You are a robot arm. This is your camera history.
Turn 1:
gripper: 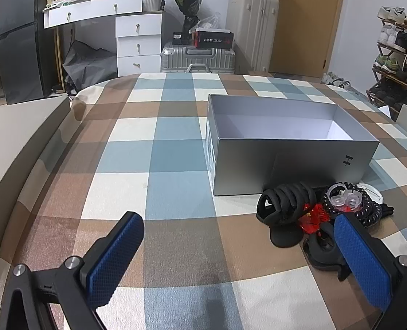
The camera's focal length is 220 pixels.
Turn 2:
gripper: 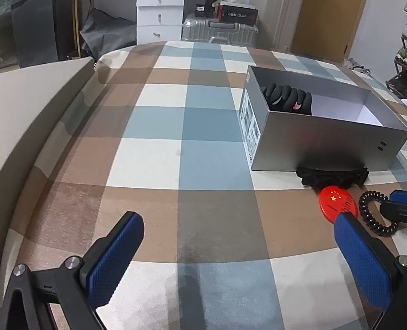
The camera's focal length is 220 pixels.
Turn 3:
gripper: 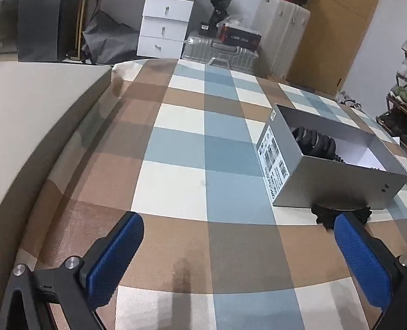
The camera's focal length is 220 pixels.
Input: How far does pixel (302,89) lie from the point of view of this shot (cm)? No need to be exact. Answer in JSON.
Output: {"result_cm": 200}
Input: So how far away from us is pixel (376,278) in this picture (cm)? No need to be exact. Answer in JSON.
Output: {"result_cm": 5}
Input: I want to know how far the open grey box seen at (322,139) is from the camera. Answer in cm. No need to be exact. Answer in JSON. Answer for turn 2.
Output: {"result_cm": 18}
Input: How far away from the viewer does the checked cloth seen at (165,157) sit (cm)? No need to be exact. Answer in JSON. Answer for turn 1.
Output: {"result_cm": 26}
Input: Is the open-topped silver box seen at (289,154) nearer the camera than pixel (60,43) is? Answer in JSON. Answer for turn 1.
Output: {"result": true}
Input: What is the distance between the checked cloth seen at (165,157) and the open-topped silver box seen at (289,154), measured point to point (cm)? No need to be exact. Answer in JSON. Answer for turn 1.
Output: {"result_cm": 14}
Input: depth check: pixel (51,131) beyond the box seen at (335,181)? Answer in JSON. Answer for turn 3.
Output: {"result": false}
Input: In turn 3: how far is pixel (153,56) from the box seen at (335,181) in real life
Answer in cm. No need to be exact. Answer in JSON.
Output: {"result_cm": 163}
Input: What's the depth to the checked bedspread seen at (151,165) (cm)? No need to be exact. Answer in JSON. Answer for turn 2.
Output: {"result_cm": 20}
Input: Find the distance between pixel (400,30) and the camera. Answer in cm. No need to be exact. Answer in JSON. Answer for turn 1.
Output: {"result_cm": 84}
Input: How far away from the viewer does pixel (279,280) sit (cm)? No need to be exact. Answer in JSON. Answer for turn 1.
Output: {"result_cm": 15}
